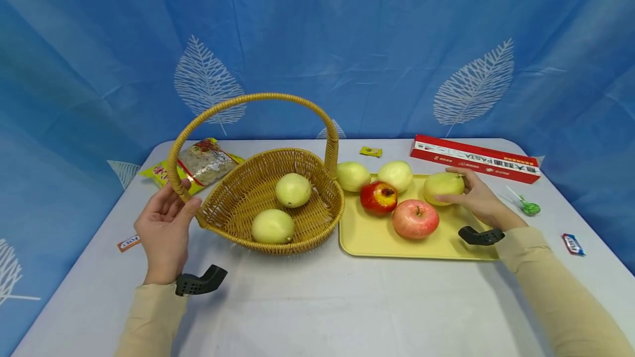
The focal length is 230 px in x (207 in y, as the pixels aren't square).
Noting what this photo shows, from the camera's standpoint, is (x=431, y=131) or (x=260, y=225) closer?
(x=260, y=225)

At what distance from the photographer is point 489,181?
55.0cm

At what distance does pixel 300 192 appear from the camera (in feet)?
1.493

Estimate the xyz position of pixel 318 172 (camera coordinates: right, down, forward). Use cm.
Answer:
(0.7, -1.5, 50.9)

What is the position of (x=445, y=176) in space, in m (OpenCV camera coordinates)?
(0.255, -0.004, 0.457)

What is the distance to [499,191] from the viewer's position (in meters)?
0.530

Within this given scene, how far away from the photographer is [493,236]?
386mm

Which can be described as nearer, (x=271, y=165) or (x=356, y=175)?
(x=356, y=175)

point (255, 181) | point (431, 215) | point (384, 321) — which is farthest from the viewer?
point (255, 181)

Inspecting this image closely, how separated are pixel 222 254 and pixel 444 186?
17.85 inches

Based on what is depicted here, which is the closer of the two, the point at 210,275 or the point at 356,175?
the point at 210,275

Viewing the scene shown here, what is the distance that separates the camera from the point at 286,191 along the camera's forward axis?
0.455 meters

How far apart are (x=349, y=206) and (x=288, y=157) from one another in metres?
0.185

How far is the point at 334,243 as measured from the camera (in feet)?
1.480

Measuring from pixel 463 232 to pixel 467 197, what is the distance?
0.072 m

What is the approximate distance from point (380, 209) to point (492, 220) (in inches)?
7.28

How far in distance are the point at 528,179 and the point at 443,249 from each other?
1.010ft

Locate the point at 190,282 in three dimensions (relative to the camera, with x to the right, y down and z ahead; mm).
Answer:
(-166, 153, 309)

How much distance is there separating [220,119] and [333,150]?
1.202 ft

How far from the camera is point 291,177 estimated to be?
1.535 feet

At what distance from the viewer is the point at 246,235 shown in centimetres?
45.4

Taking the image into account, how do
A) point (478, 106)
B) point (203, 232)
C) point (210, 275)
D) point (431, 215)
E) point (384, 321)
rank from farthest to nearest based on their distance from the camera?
point (478, 106) > point (203, 232) > point (431, 215) > point (384, 321) > point (210, 275)

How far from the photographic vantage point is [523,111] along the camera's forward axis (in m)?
0.591
